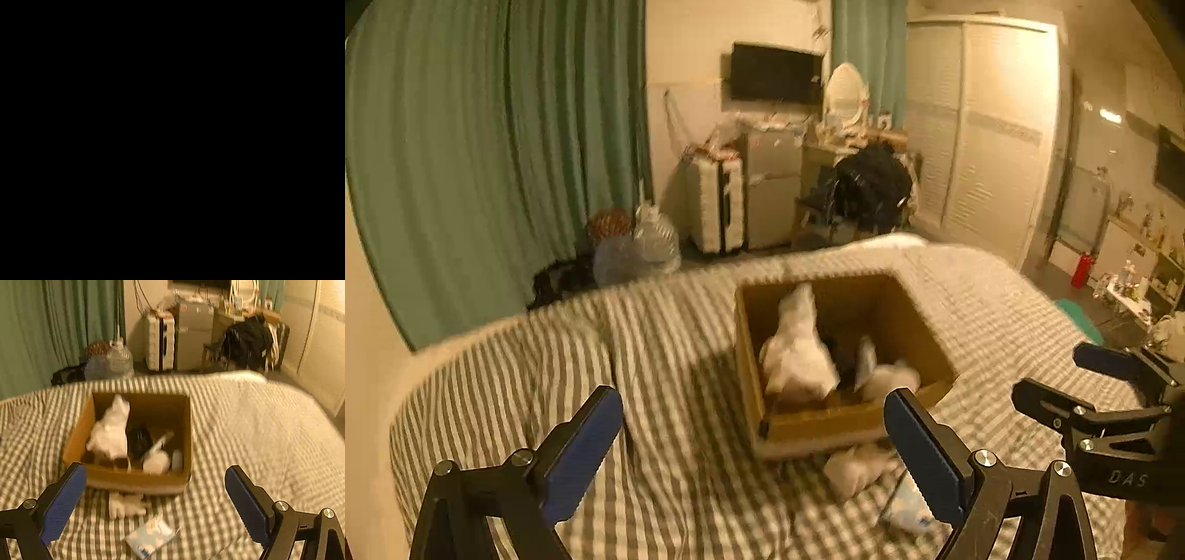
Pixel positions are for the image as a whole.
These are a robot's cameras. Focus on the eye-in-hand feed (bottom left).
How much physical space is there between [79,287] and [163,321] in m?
1.081

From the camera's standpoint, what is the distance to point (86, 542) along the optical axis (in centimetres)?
26.6

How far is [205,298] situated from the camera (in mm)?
1947

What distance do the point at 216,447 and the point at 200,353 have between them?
1.798 metres

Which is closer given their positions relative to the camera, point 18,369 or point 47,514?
point 47,514

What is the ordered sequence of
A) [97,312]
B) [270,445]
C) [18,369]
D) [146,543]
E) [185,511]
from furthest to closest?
1. [97,312]
2. [18,369]
3. [270,445]
4. [185,511]
5. [146,543]

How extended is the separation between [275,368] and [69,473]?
9.625 feet

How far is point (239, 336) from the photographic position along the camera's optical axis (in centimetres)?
125.8

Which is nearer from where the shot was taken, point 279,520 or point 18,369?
point 279,520

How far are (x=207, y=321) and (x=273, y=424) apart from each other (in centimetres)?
168.4

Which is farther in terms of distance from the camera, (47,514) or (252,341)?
(252,341)

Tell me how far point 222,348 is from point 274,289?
5.910 feet

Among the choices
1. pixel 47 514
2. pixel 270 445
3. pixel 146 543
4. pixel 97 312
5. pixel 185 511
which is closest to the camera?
pixel 47 514

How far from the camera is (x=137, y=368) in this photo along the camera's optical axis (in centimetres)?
211.9

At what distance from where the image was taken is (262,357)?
1.304m

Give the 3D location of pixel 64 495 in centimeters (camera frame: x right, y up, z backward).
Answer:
(-5.4, -3.9, -7.9)

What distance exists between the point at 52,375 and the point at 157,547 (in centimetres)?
217.3

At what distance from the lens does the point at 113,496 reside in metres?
0.312

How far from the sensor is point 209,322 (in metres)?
1.840

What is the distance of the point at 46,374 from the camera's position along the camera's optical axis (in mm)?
1635

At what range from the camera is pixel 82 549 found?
25.4 centimetres

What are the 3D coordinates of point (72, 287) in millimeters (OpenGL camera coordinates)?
(-1090, 1496, -1513)

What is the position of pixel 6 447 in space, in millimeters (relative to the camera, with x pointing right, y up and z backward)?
(-397, -73, -322)
